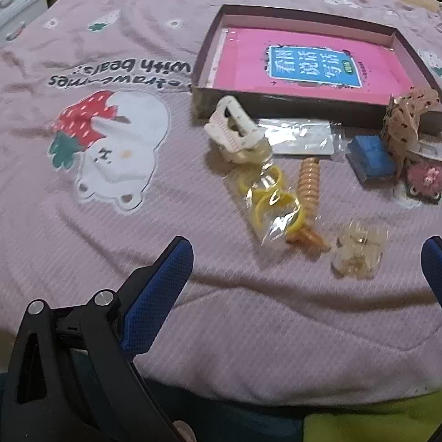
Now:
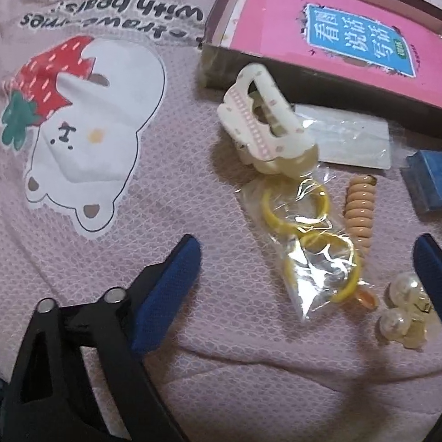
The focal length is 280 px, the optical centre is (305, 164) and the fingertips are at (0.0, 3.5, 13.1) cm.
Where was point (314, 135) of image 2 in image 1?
[273, 137]
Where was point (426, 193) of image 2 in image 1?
[363, 166]
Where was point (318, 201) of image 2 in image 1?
[274, 176]
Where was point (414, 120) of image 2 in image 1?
[359, 118]
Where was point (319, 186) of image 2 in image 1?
[276, 167]
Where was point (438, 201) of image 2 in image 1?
[371, 170]
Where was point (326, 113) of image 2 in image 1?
[280, 121]
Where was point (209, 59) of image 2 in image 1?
[197, 98]
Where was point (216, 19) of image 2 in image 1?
[200, 68]
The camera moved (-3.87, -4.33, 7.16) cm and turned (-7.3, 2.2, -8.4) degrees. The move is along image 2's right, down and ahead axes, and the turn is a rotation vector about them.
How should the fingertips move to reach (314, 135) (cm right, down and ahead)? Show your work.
Match in image 1: (273, 137)
Lens distortion: small
With the camera's turn undone = (273, 137) rotated by (7.3, -2.2, 8.4) degrees = (268, 95)
Parallax in x = 268 - 314 = -46 px
Pixels from centre = 268 - 305 = -37 px
Depth = (focal length × move right - pixels from centre × move ahead) / parallax = (280 × (-3.87) - (-37) × 7.16) / (-46) = (-1083.6 - (-264.92)) / (-46) = -818.68 / (-46) = 17.8 cm
Right of the camera = (x - centre x) × depth / focal length = (314 - 305) × 17.8 / 280 = 0.6 cm
Down from the camera = (y - centre y) × depth / focal length = (135 - 164) × 17.8 / 280 = -1.8 cm
Offset = (right, down, depth) - fingertips = (0.6, -1.8, 17.8) - (0.0, 3.5, 13.1) = (0.6, -5.3, 4.7) cm
Between the fingers? no
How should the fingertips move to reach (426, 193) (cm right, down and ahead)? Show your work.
Match in image 1: (363, 166)
Lens distortion: too large to triangulate
Depth by eye ≈ 17.7 cm
Right of the camera ≈ 8.2 cm
Down from the camera ≈ 2.0 cm
Offset = (right, down, depth) - fingertips = (8.2, 2.0, 17.7) - (0.0, 3.5, 13.1) = (8.2, -1.5, 4.6) cm
Between the fingers? no
